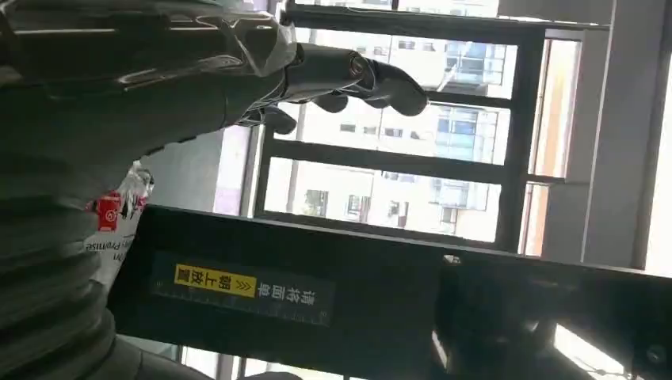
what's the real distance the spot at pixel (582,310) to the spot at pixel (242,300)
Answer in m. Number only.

0.323

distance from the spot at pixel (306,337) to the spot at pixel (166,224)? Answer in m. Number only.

0.188

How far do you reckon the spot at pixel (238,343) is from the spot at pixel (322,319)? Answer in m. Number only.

0.090

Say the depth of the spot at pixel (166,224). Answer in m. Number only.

0.358

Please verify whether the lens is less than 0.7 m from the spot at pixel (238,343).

yep

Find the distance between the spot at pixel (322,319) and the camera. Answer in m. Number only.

0.332

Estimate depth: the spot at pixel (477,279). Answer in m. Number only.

0.318

